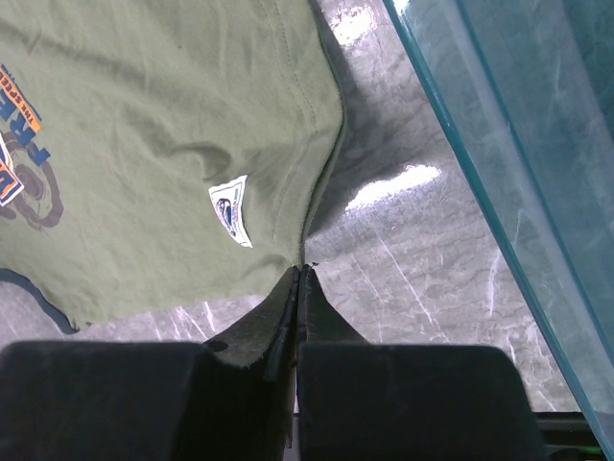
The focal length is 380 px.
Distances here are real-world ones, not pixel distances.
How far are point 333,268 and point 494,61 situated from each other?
0.14 meters

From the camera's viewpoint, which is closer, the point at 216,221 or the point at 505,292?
the point at 505,292

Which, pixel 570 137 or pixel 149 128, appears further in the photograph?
pixel 149 128

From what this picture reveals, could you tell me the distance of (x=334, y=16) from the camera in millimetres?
168

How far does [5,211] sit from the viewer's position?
378mm

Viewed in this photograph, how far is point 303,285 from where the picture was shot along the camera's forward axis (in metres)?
0.12

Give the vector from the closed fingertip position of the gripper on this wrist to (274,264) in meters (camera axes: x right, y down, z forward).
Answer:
(-0.021, 0.006, 0.103)

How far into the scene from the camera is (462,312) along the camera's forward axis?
218mm

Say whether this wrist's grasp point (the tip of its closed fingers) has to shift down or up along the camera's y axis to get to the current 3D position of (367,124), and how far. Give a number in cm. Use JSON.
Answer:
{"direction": "up", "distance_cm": 7.0}

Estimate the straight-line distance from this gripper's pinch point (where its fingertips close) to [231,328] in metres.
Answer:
0.07

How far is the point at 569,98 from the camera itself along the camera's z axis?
0.489ft

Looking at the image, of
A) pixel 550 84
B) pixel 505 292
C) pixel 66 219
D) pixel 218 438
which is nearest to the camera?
pixel 218 438

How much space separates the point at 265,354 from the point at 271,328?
0.02m

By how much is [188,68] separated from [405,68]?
12.3cm

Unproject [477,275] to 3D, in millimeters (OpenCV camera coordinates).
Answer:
(88, 25, 202)

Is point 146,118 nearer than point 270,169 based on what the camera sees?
No

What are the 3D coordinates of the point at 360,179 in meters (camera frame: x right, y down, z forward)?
(0.024, -0.026, 0.203)

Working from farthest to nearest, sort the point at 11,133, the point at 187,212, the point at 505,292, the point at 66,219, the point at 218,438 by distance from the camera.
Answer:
the point at 66,219, the point at 11,133, the point at 187,212, the point at 505,292, the point at 218,438

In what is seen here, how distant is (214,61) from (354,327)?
0.19m

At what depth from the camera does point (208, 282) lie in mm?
299

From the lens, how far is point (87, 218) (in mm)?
326

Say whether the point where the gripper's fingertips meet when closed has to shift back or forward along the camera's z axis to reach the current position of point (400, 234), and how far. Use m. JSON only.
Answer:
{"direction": "forward", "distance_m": 0.060}

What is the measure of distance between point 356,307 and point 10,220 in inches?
14.61

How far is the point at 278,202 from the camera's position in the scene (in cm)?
21.9

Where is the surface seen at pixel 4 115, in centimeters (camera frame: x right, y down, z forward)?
(-25.0, -9.1, 30.0)

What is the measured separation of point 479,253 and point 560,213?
0.04 metres

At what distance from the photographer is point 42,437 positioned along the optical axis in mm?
29
